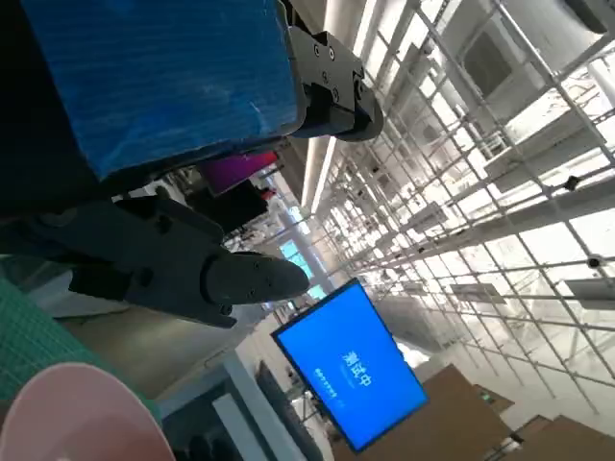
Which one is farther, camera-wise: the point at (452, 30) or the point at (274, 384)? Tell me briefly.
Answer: Looks like the point at (452, 30).
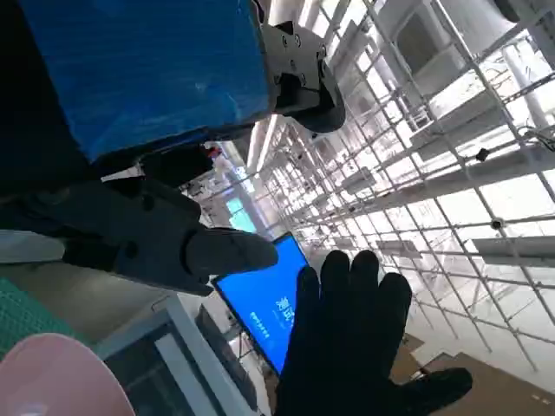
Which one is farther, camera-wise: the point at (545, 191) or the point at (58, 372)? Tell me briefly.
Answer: Looks like the point at (545, 191).
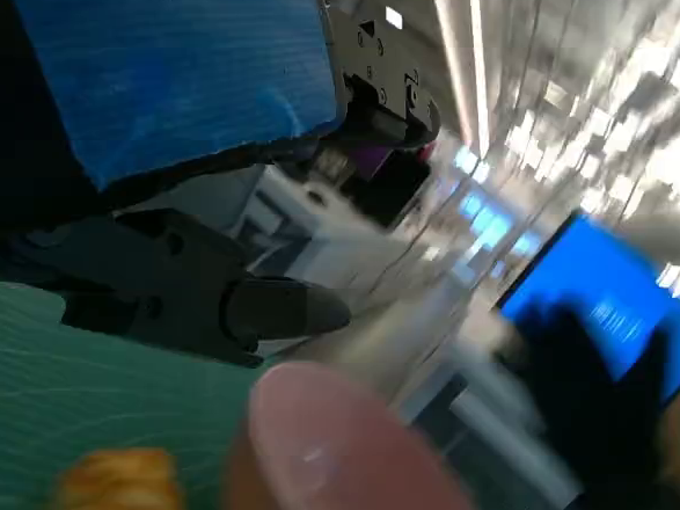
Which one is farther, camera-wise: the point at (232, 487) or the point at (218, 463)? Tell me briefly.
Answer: Looks like the point at (218, 463).
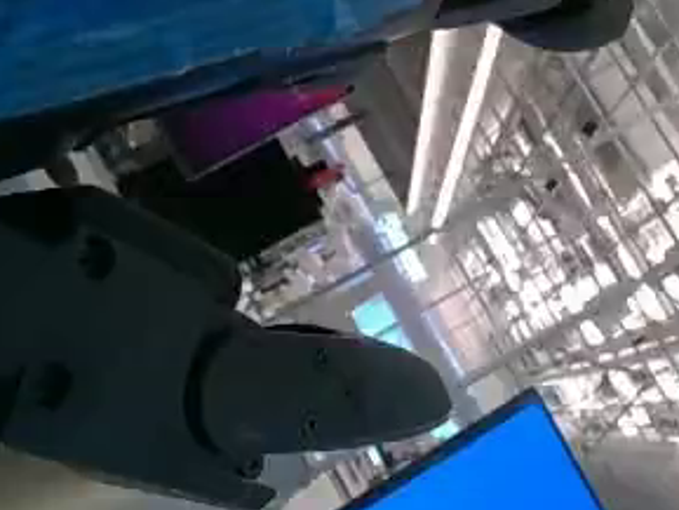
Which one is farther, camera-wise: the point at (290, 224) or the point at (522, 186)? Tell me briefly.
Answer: Looks like the point at (522, 186).
